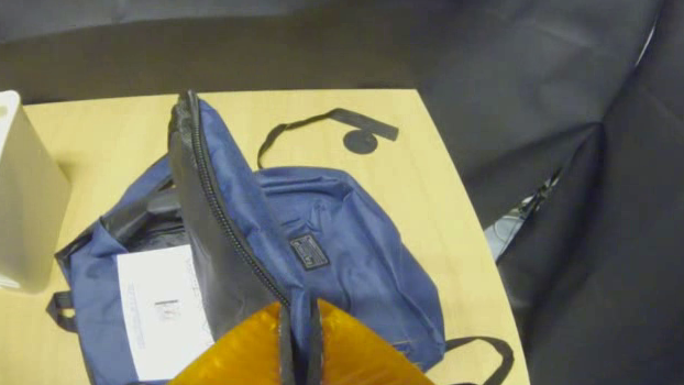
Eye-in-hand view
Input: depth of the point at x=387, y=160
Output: 54.5 centimeters, roughly.
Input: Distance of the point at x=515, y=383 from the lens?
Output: I'd say 34.0 centimeters.
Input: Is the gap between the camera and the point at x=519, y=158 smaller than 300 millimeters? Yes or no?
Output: no
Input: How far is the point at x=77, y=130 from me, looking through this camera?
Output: Approximately 52.7 centimeters.
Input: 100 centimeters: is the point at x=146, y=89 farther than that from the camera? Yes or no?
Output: no
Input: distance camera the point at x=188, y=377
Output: I'd say 8.2 centimeters.
